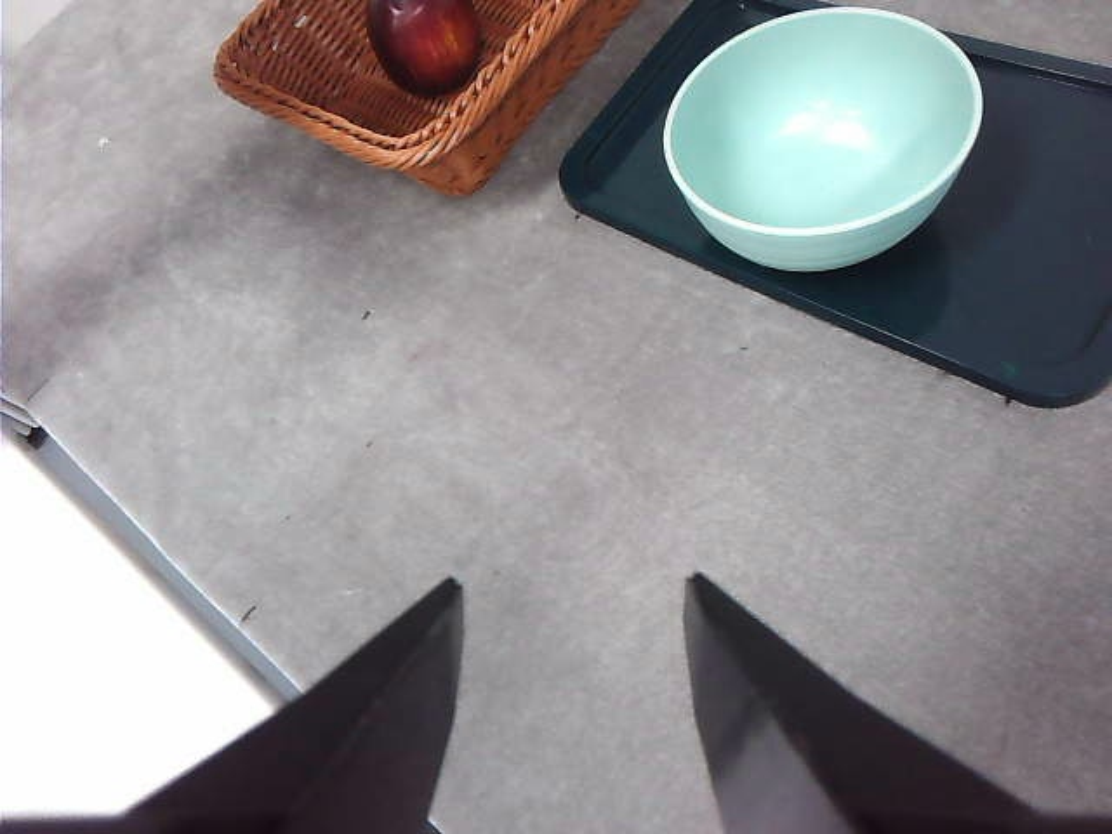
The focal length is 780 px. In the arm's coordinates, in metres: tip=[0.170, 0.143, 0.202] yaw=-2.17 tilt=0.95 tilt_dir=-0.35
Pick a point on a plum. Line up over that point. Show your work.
Plum: at (426, 39)
Spot straight below the gripper: (737, 756)
Offset right in the image ≈ -0.122 m
Offset up in the image ≈ 0.350 m
Image right, in the arm's axes = (cos(yaw), sin(yaw)) = (cos(-2.17), sin(-2.17)) = (-0.564, -0.826)
Image up, in the arm's axes = (-sin(yaw), cos(yaw)) = (0.826, -0.564)
Move = offset right × image right + offset up × image up = -0.122 × (-0.564, -0.826) + 0.350 × (0.826, -0.564) = (0.358, -0.097) m
Goal = tip + move = (0.170, 0.143) + (0.358, -0.097) = (0.528, 0.046) m
Length of the move = √(0.358² + (-0.097)²) = 0.371 m
Lined up before moving (within 0.02 m)? 0.371 ≥ 0.02, so no
